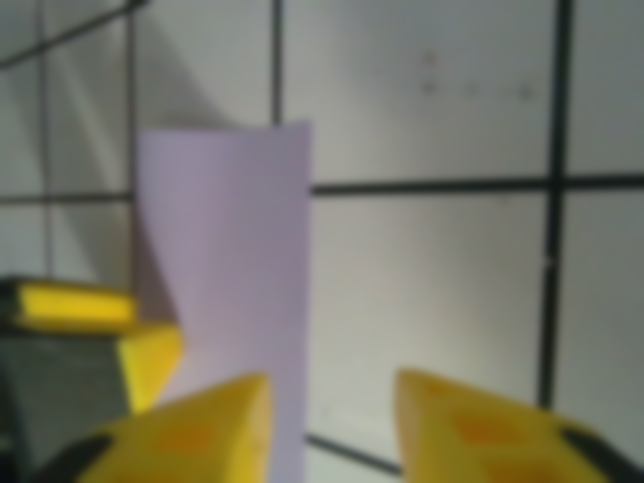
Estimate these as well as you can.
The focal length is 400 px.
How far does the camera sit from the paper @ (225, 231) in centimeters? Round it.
18 cm
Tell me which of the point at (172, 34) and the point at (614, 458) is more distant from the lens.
the point at (172, 34)
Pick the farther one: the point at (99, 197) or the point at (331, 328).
the point at (99, 197)
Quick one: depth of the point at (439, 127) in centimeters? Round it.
13 cm
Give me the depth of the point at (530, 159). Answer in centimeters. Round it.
11 cm
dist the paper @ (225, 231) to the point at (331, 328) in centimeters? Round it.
7 cm
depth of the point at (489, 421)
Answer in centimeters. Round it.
7 cm
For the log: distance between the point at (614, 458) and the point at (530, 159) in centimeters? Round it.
8 cm
